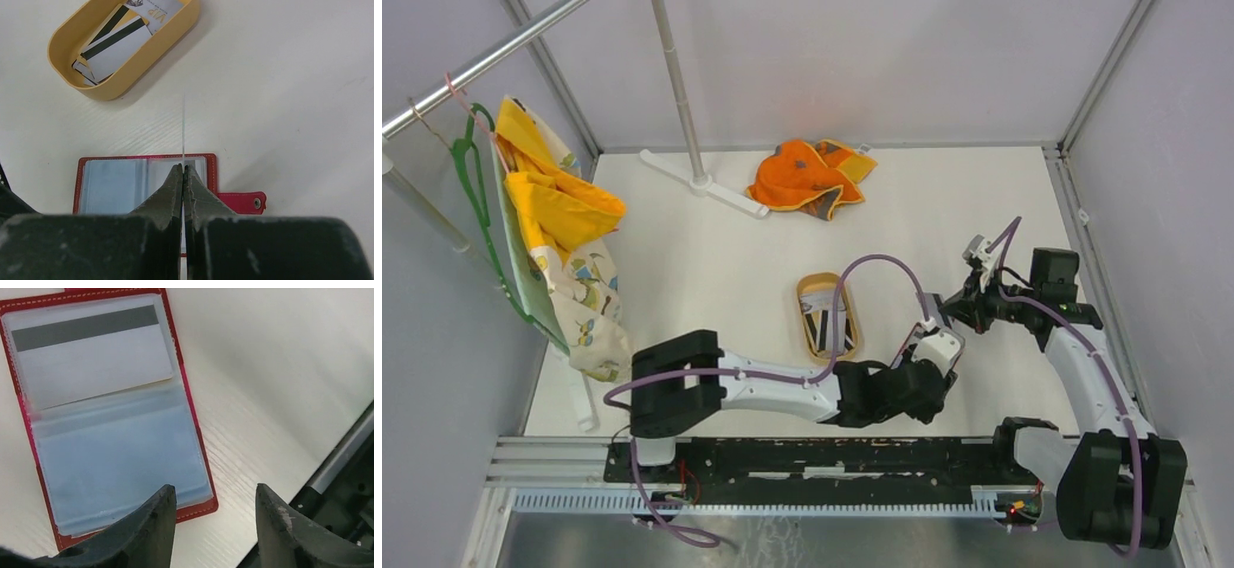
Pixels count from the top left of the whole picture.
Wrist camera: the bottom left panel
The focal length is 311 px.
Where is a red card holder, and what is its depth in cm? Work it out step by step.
Pixel: (104, 409)
Edges: (25, 425), (187, 384)
Span in pixels = √((187 - 25)² + (425 - 384)²) = 167 px
Actual span ≈ 10.2 cm
Distance from the camera = focal length × actual span / span in pixels = 311 × 10.2 / 167 = 19.0 cm
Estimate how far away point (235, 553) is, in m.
0.214
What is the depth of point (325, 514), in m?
0.220
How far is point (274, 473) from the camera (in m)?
0.221
